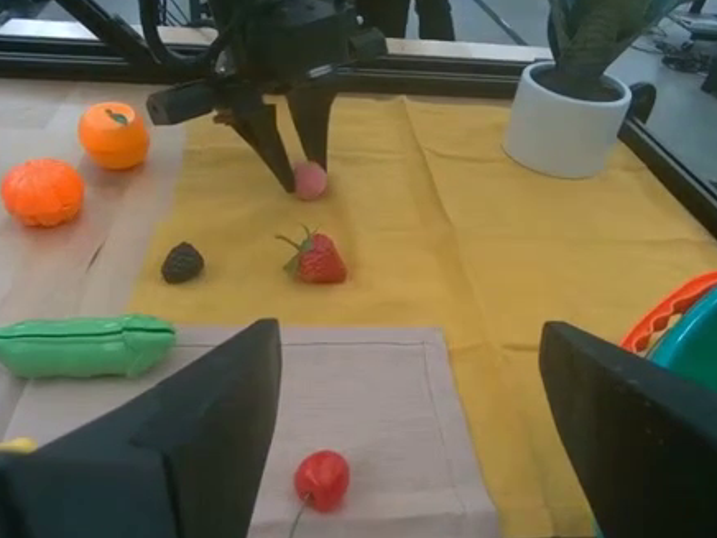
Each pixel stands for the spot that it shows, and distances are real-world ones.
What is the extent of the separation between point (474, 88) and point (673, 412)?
0.600m

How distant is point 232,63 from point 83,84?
10.96 inches

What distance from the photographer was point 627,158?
537 millimetres

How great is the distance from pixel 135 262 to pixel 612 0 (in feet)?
1.308

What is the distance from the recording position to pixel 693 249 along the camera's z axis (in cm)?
42.9

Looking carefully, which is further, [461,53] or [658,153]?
[461,53]

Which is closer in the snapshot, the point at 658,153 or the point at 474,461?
the point at 474,461

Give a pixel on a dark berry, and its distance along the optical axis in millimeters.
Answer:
(181, 262), 341 millimeters

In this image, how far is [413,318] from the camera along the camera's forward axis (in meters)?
0.342

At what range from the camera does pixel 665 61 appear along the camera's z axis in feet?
11.198

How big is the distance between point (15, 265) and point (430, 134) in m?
0.375

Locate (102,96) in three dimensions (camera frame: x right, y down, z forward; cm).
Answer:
(-25.9, -17.5, 53.6)

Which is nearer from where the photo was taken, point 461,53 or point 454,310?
point 454,310

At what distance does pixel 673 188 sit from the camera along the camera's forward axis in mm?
492

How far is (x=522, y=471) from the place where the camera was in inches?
10.54

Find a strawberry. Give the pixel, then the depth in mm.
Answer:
[316, 259], 345 mm

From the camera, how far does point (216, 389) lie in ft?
0.256

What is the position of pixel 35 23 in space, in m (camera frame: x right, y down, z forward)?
(-0.401, -0.304, 0.652)

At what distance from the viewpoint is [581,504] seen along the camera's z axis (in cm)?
25.8
